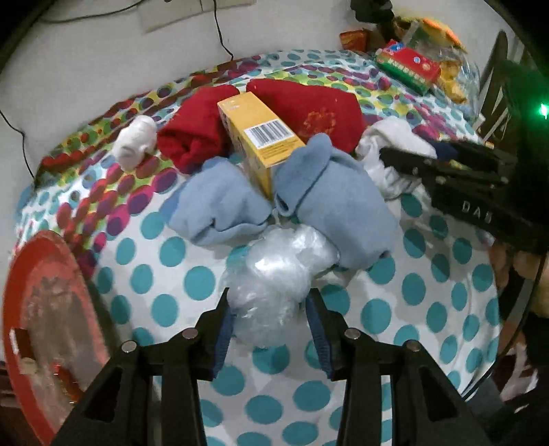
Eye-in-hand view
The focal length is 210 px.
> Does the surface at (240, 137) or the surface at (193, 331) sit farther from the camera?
the surface at (240, 137)
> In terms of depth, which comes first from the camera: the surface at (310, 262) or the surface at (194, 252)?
the surface at (310, 262)
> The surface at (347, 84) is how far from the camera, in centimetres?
22.9 cm
